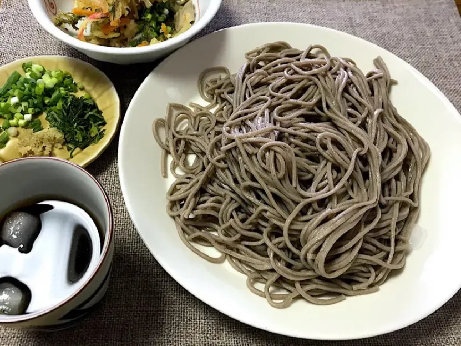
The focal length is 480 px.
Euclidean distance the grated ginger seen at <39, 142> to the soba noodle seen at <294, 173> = 6.3 inches
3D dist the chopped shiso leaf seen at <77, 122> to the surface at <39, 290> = 4.6 inches
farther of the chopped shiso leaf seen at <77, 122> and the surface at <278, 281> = the chopped shiso leaf seen at <77, 122>
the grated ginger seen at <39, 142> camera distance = 11.9 inches
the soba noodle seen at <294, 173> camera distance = 11.1 inches
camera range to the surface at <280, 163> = 10.9 inches
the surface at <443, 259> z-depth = 10.2 inches
